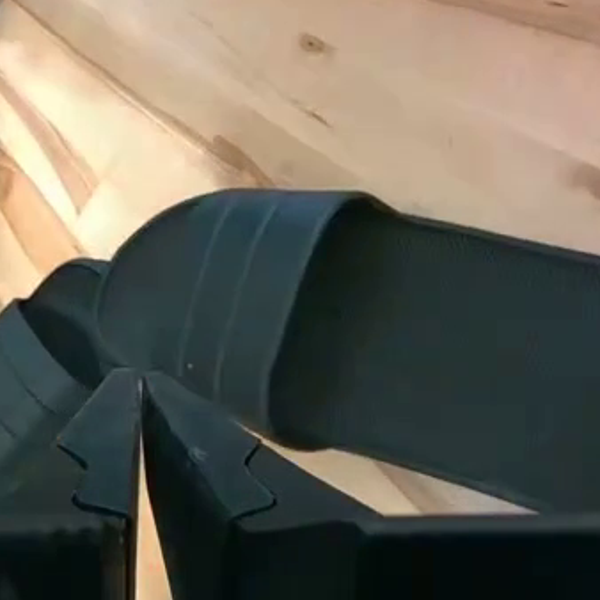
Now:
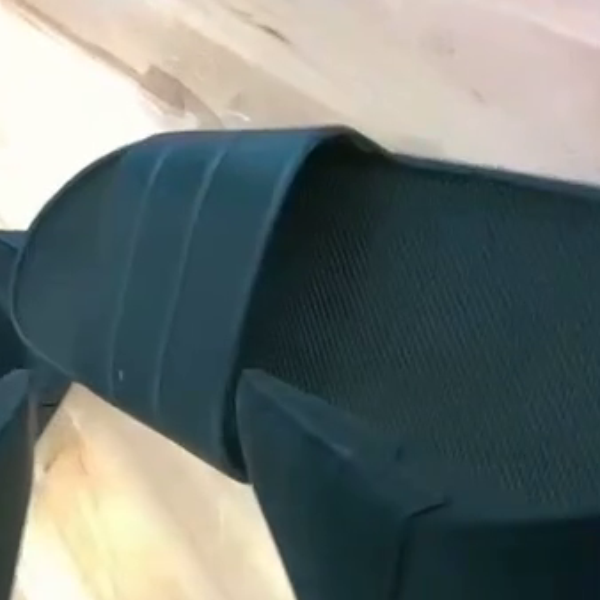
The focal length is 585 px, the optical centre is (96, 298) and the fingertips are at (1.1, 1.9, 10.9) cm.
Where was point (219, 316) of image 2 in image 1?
[267, 327]
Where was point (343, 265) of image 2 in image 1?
[357, 295]
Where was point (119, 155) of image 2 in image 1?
[191, 205]
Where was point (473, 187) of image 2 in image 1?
[461, 241]
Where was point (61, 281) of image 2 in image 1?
[140, 299]
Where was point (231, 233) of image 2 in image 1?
[279, 265]
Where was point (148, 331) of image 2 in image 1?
[213, 339]
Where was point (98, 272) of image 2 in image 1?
[174, 292]
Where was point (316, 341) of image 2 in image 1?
[333, 351]
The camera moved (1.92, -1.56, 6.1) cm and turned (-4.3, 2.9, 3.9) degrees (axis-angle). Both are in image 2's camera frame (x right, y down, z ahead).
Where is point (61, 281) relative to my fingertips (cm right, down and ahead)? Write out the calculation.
Match in image 1: (140, 299)
Lens distortion: small
With the camera's turn undone = (140, 299) rotated by (4.3, -2.9, -3.9) degrees = (109, 253)
Parallax in x = 109 - 61 = 48 px
Pixels from centre = 109 - 96 = 13 px
Depth = (focal length * move right - pixels from centre * move ahead) / parallax = (585 * 1.92 - 13 * 6.1) / 48 = (1123.2 - 79.3) / 48 = 1043.9 / 48 = 21.7 cm
Right of the camera = (x - centre x) * depth / focal length = (61 - 96) * 21.7 / 585 = -1.3 cm
Down from the camera = (y - centre y) * depth / focal length = (281 - 298) * 21.7 / 585 = -0.6 cm
From the fingertips = (right, down, depth) - fingertips = (-1.3, -0.6, 21.7) - (1.1, 1.9, 10.9) = (-2.4, -2.5, 10.8) cm
Is that point where the fingertips would close? no
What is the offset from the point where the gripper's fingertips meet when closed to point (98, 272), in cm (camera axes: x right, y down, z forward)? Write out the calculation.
Match in image 1: (174, 292)
Lens distortion: small
With the camera's turn undone = (174, 292) rotated by (4.3, -2.9, -3.9) degrees = (142, 244)
Parallax in x = 142 - 98 = 44 px
Pixels from centre = 142 - 96 = 46 px
Depth = (focal length * move right - pixels from centre * move ahead) / parallax = (585 * 1.92 - 46 * 6.1) / 44 = (1123.2 - 280.6) / 44 = 842.6 / 44 = 19.2 cm
Right of the camera = (x - centre x) * depth / focal length = (98 - 96) * 19.2 / 585 = 0.1 cm
Down from the camera = (y - centre y) * depth / focal length = (272 - 298) * 19.2 / 585 = -0.9 cm
From the fingertips = (right, down, depth) - fingertips = (0.1, -0.9, 19.2) - (1.1, 1.9, 10.9) = (-1.0, -2.8, 8.3) cm
Is that point where the fingertips would close? no
